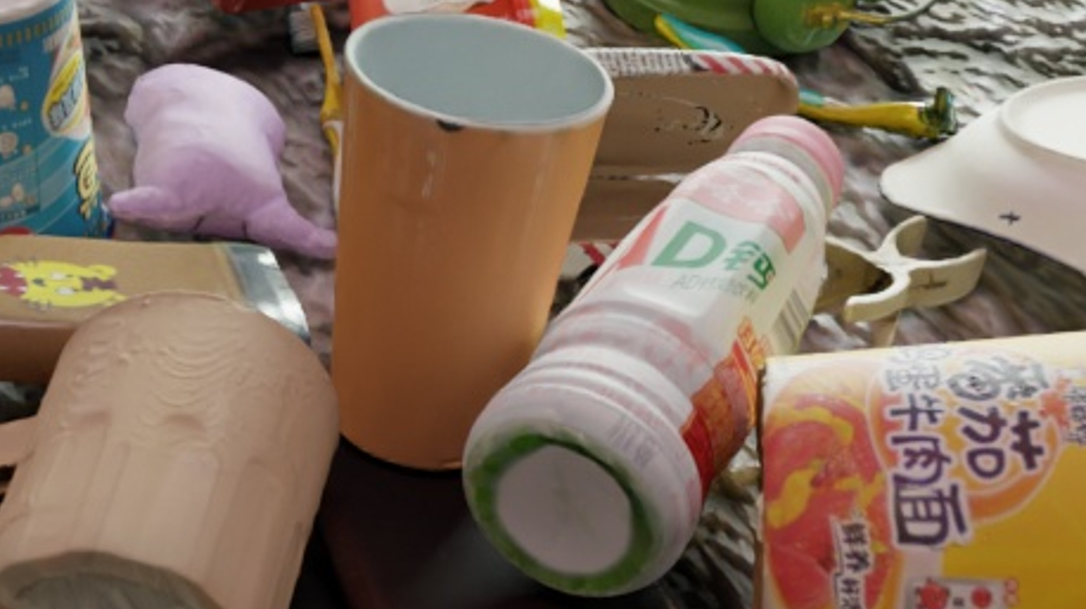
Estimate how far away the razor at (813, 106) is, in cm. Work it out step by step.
Opposite edges: (654, 32), (951, 112)
Actual size across the line of sight ≈ 12.7 cm
Apparent size = √((951 - 654)² + (112 - 32)²) = 308 px
Focal length ≈ 2180 px
Distance = focal length · actual size / apparent size = 2180 · 12.7 / 308 = 89.9 cm
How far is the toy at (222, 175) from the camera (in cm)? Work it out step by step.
Opposite edges: (109, 197), (336, 238)
Actual size across the line of sight ≈ 8.4 cm
Apparent size = √((336 - 109)² + (238 - 197)²) = 231 px
Distance = focal length · actual size / apparent size = 2180 · 8.4 / 231 = 79.3 cm
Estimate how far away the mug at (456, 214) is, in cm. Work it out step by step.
Opposite edges: (471, 14), (448, 471)
Actual size across the line of sight ≈ 13.7 cm
Apparent size = √((471 - 448)² + (471 - 14)²) = 458 px
Distance = focal length · actual size / apparent size = 2180 · 13.7 / 458 = 65.2 cm
